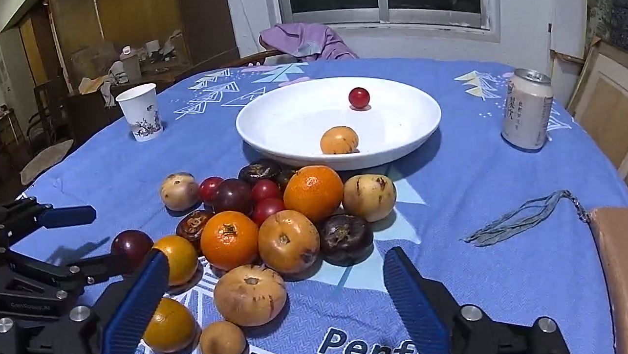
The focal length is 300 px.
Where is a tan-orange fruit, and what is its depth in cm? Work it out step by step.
Location: (314, 190)
Edge pixels: (290, 179), (340, 203)
Apparent size = √((340 - 290)² + (203 - 179)²) = 55 px
True size ≈ 4.2 cm
Depth = focal length · true size / apparent size = 300 · 4.2 / 55 = 22.9 cm
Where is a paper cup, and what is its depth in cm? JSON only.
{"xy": [138, 102], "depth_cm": 43.8}
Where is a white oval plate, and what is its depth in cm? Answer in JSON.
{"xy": [285, 124], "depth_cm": 41.5}
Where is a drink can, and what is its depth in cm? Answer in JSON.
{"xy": [529, 91], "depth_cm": 24.3}
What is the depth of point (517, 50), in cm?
100.1
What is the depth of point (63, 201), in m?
0.345
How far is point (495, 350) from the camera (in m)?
0.051
